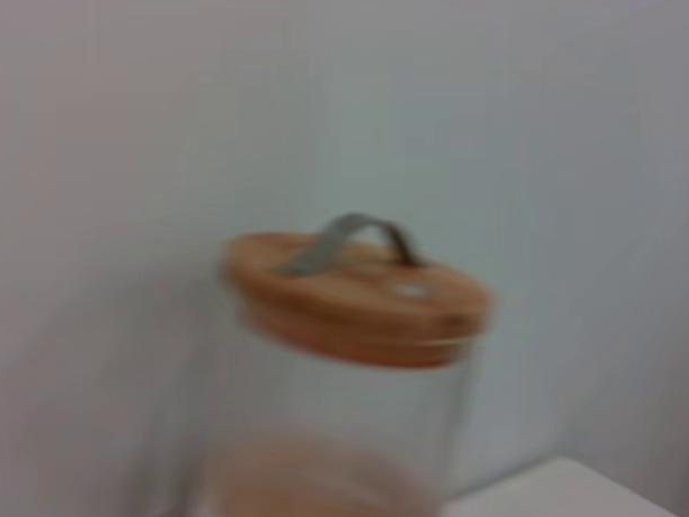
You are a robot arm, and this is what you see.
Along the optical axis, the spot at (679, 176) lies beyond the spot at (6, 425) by 0.48 m.
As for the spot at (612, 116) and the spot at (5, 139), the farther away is the spot at (612, 116).
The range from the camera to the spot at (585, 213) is 0.74 m.
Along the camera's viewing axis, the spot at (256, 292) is 0.33 m out.
